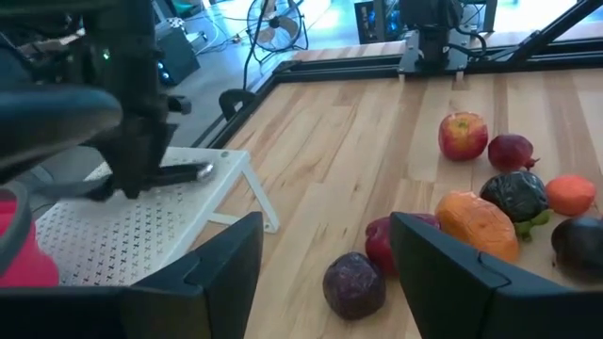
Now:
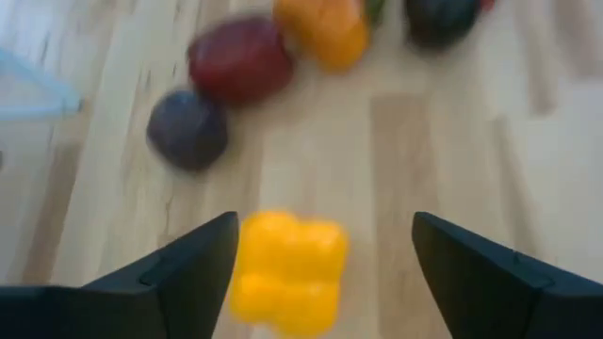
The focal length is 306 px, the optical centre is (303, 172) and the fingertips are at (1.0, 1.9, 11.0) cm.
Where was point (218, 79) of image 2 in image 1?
[386, 256]
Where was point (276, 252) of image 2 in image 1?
out of view
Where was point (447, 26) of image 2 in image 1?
[600, 263]
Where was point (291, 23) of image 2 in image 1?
[453, 226]
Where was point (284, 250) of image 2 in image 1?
out of view
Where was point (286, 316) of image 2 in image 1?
out of view
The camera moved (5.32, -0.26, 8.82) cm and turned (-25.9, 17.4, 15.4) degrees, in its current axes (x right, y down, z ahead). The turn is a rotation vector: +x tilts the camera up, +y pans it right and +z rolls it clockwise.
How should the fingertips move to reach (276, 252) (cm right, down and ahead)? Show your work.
Match in image 1: out of view, so can't triangulate
Depth by eye ≈ 16.3 cm
Right of the camera = (x - centre x) × depth / focal length = (276 - 303) × 16.3 / 306 = -1.4 cm
Down from the camera = (y - centre y) × depth / focal length = (252 - 172) × 16.3 / 306 = 4.3 cm
From the fingertips = (right, down, depth) - fingertips = (-1.4, 4.3, 16.3) - (1.0, 1.9, 11.0) = (-2.4, 2.4, 5.3) cm
Would closing now pinch that exact spot? no
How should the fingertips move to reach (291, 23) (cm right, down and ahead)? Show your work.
Match in image 1: (453, 226)
Lens distortion: small
Corrected for the turn = (453, 226) rotated by (25.9, -17.4, -15.4) degrees = (344, 59)
Disparity in x = 344 - 291 = 53 px
Pixels from centre = 344 - 303 = 41 px
Depth = (focal length × move right - pixels from centre × move ahead) / disparity = (306 × 5.32 - 41 × 8.82) / 53 = (1627.92 - 361.62) / 53 = 1266.3 / 53 = 23.9 cm
Right of the camera = (x - centre x) × depth / focal length = (291 - 303) × 23.9 / 306 = -0.9 cm
Down from the camera = (y - centre y) × depth / focal length = (23 - 172) × 23.9 / 306 = -11.6 cm
From the fingertips = (right, down, depth) - fingertips = (-0.9, -11.6, 23.9) - (1.0, 1.9, 11.0) = (-1.9, -13.5, 12.9) cm
Would closing now pinch that exact spot? no
